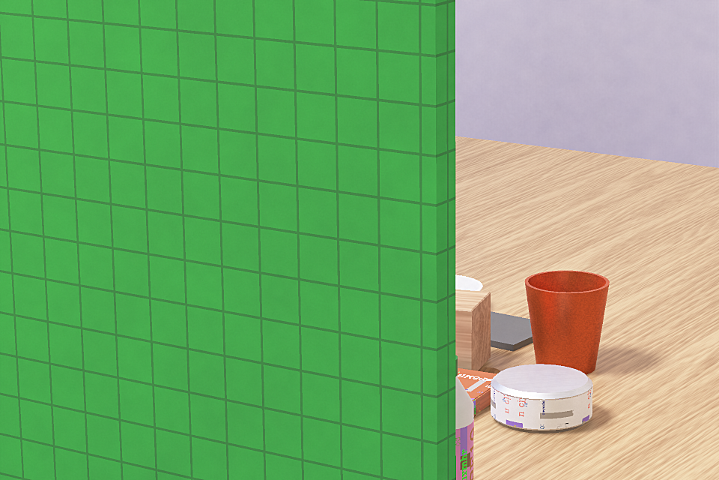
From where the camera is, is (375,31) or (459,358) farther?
(459,358)

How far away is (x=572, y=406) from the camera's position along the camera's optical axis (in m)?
1.841

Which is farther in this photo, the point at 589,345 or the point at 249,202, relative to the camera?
the point at 589,345

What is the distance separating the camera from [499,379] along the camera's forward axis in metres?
1.870

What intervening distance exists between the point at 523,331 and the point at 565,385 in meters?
0.250

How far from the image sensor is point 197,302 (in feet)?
4.220

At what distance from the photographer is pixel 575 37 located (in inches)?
201.33

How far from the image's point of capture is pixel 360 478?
124.9 cm

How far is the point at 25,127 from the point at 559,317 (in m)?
0.751

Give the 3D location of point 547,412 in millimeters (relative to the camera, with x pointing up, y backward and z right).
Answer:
(-142, -1836, 154)

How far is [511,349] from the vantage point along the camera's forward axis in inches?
81.19

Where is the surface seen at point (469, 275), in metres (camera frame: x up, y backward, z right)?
(-0.037, -2.315, 0.114)

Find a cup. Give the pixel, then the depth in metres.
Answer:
(567, 317), 1.966 metres

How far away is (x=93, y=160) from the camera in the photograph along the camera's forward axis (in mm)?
1306

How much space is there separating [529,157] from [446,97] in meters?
1.684

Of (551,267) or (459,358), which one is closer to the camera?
(459,358)

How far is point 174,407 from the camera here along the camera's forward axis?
1.313m

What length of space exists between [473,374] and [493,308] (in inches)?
10.04
